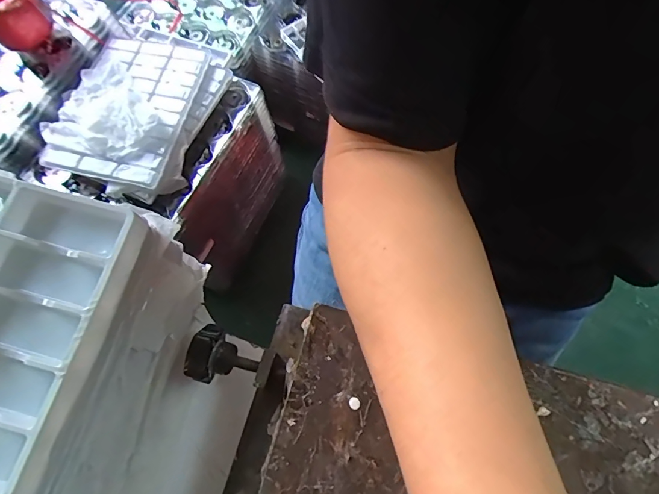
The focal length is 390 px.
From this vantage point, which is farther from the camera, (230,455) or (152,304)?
(230,455)

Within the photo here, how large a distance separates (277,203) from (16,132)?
0.572m

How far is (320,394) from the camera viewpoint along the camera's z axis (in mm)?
231

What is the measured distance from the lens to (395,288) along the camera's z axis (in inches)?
6.84

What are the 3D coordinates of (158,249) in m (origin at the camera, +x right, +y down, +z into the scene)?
(-0.113, 0.002, 0.259)

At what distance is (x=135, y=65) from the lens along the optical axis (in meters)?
0.752

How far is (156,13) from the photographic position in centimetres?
93.1

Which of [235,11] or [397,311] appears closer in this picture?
[397,311]

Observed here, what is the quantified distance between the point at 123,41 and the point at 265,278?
0.608m

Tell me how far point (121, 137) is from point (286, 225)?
490mm

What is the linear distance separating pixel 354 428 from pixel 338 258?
0.101m

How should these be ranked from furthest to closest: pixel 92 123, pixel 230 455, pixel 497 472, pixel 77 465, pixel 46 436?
1. pixel 92 123
2. pixel 230 455
3. pixel 77 465
4. pixel 46 436
5. pixel 497 472

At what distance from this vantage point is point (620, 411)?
23.1 cm

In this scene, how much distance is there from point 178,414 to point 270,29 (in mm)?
897

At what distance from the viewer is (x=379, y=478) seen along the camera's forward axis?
216mm

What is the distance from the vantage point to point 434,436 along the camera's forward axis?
136 millimetres

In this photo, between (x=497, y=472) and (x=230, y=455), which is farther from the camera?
(x=230, y=455)

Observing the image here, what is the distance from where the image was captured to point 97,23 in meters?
0.789

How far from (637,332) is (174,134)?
1178mm

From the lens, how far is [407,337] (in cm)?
16.2

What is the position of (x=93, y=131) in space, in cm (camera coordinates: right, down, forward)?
(-40.6, -19.8, 67.0)

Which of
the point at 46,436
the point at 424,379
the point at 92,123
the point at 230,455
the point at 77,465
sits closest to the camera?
the point at 424,379

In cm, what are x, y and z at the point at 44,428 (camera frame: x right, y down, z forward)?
(-14.3, 9.1, 19.6)
